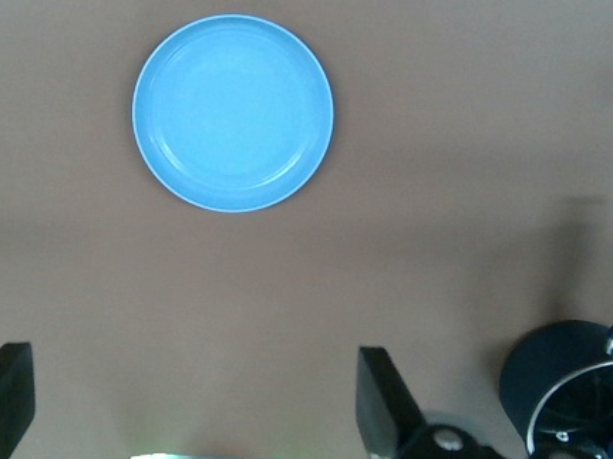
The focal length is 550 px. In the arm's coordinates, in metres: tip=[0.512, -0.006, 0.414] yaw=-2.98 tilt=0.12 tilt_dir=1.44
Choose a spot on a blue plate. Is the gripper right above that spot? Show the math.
Blue plate: pixel (233, 111)
Going straight down, the gripper lands at: (236, 125)
Offset right in the picture: about -0.003 m
Offset up in the picture: about 0.014 m
Picture right, in the arm's axes = (cos(yaw), sin(yaw)) = (cos(-2.98), sin(-2.98)) = (-0.987, -0.161)
Picture up, in the arm's axes = (-sin(yaw), cos(yaw)) = (0.161, -0.987)
Move = offset right * picture right + offset up * picture up = -0.003 * (-0.987, -0.161) + 0.014 * (0.161, -0.987) = (0.005, -0.013) m
Target = tip + move = (0.512, -0.006) + (0.005, -0.013) = (0.517, -0.019) m
Distance to move = sqrt(0.005^2 + (-0.013)^2) = 0.014 m
Lined up (within 0.02 m)? 0.014 < 0.02, so yes
